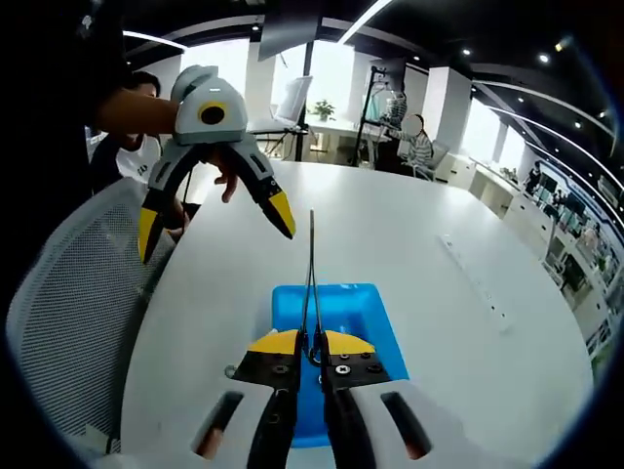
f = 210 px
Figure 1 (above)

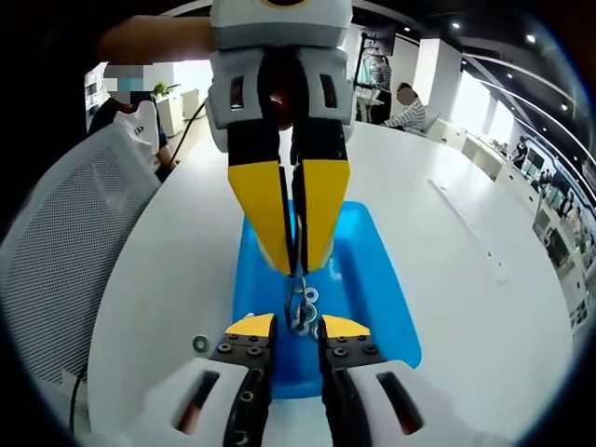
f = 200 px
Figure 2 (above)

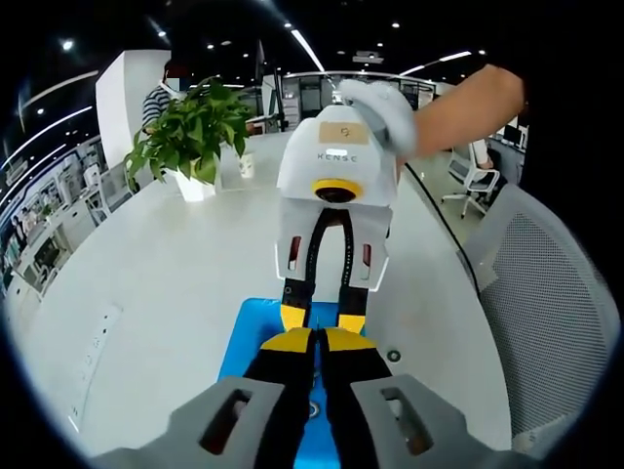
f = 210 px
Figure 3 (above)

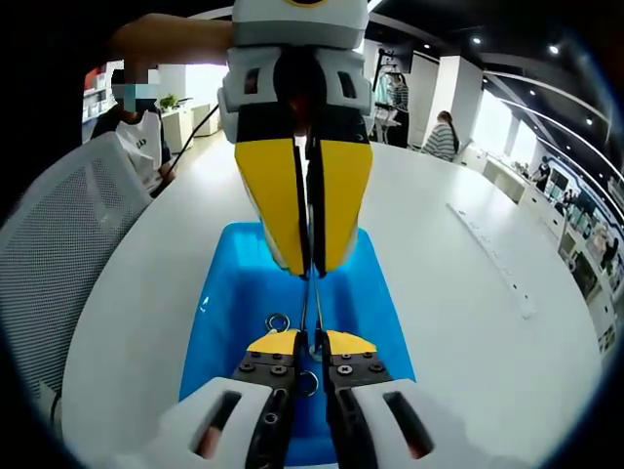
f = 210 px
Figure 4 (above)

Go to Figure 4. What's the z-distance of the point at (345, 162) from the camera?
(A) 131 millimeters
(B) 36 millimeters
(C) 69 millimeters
C
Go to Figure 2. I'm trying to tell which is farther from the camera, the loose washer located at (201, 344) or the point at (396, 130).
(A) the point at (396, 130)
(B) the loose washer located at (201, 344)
A
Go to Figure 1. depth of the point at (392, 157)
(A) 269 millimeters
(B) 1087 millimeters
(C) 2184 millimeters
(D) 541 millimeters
C
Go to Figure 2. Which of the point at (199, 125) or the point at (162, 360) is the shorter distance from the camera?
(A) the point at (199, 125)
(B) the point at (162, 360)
B
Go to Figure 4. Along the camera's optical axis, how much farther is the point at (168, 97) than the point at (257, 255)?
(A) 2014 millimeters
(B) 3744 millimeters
A
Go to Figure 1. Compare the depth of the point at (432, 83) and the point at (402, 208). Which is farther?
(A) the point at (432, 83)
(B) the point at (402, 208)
A
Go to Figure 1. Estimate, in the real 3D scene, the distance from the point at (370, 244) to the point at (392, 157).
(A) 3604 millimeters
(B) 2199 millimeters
B
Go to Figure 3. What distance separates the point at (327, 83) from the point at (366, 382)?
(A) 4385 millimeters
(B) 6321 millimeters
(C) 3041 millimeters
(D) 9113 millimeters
B
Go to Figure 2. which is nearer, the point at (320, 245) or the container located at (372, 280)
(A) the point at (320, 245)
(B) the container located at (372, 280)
A
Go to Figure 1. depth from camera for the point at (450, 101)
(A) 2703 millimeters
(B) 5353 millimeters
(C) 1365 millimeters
A
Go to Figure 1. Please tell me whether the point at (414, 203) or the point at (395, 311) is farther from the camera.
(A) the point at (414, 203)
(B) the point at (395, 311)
A
